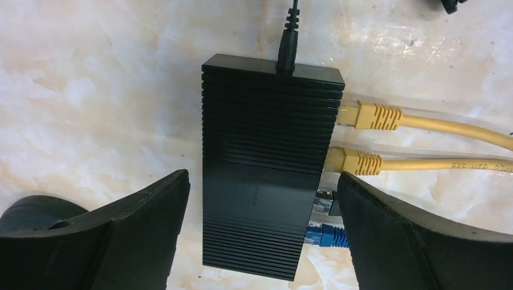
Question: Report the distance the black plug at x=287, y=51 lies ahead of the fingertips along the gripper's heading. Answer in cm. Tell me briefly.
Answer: 2.9 cm ahead.

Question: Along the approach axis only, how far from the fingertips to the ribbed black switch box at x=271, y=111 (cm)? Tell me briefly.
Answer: 1.1 cm in the pointing direction.

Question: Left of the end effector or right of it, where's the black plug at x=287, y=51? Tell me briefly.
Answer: The answer is right.

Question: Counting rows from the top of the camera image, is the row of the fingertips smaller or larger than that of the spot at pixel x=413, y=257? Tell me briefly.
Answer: The row number is smaller for the fingertips.

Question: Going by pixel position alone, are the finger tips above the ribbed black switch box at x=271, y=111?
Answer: No.

